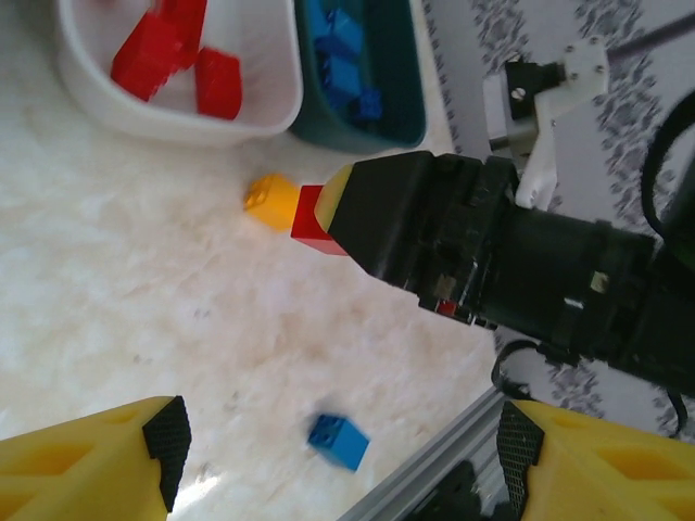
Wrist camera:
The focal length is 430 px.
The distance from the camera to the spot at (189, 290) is 0.318 m.
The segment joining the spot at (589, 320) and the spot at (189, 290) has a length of 0.260 m.
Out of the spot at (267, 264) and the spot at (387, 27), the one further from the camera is the spot at (387, 27).
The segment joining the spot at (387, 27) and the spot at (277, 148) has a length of 0.222 m.
